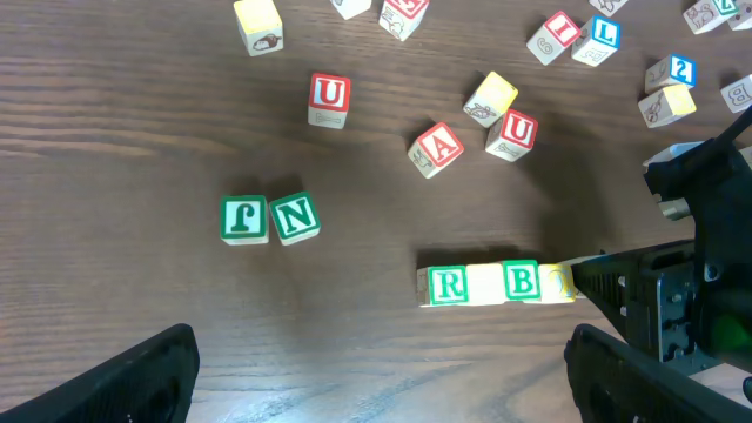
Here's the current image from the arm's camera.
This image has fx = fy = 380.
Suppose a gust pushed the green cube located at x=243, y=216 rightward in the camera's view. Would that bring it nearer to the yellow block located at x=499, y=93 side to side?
Yes.
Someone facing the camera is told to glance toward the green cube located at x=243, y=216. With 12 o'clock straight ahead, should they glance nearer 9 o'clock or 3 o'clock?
3 o'clock.
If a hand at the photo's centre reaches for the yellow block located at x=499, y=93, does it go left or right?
Right.
